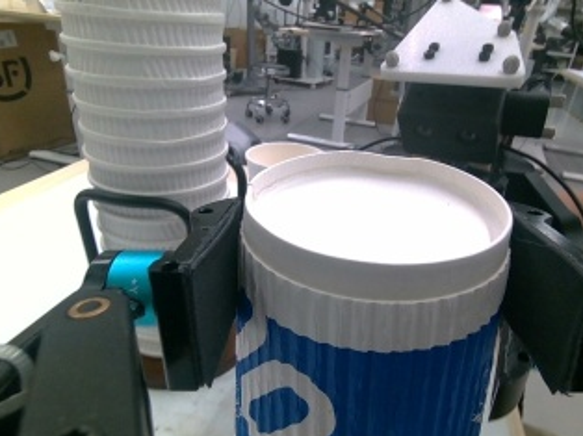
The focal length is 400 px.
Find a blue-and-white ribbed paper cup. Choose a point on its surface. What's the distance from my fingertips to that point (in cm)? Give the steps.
Where the fingertips would meet: pixel (363, 249), depth ≈ 11.4 cm
Blue-and-white ribbed paper cup: pixel (375, 230), depth ≈ 8.5 cm
Forward = object depth − fingertip depth = 8.5 − 11.4 = -2.9 cm
Right of the fingertips ≈ 0.0 cm
Down from the fingertips ≈ -0.6 cm
Distance = √(forward² + right² + down²) = √((-2.9)² + 0.0² + (-0.6)²) = 3.0 cm
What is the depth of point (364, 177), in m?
0.117
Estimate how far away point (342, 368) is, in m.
0.076
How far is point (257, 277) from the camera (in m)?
0.081
